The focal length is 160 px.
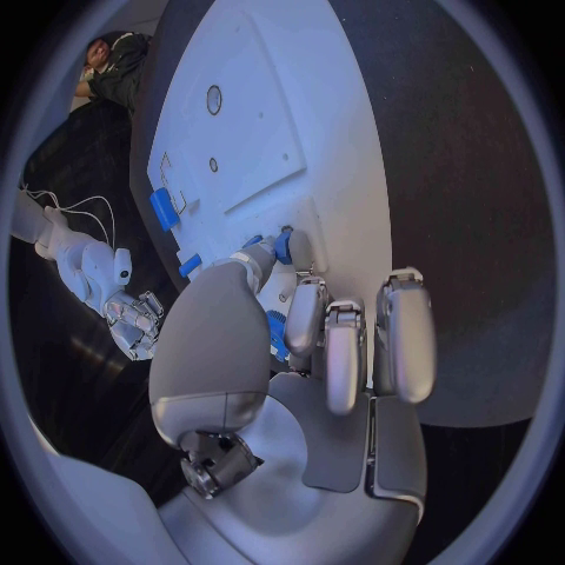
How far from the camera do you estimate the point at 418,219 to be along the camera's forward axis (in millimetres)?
79

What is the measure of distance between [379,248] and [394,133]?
6.4 cm

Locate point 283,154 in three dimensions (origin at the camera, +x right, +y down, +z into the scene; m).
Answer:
(-0.001, -0.072, 0.097)

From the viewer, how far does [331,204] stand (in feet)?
0.35

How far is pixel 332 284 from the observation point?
0.467ft

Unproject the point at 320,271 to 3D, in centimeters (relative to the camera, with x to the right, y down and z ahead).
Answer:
(3.0, -0.8, 13.3)

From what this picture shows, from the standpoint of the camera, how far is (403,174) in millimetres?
72

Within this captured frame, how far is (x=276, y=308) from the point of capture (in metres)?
0.22

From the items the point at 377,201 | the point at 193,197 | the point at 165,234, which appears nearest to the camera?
the point at 377,201

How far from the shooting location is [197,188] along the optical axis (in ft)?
0.57

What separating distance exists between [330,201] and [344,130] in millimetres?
41

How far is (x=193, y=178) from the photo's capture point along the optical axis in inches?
6.62

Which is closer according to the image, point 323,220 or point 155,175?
point 323,220

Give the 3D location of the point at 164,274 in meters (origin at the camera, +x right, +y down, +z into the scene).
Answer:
(-0.870, -0.049, 0.953)

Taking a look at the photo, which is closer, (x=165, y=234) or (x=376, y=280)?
(x=376, y=280)

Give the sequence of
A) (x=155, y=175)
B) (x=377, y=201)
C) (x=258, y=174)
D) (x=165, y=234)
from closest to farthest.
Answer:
(x=377, y=201), (x=258, y=174), (x=155, y=175), (x=165, y=234)

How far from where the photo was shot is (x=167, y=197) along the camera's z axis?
215 mm

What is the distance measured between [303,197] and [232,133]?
75mm

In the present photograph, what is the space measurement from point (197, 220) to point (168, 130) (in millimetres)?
119

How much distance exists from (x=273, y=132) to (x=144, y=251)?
117.8cm

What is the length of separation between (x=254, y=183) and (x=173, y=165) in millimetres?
132

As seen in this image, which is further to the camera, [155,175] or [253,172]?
[155,175]

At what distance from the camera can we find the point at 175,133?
14.1cm
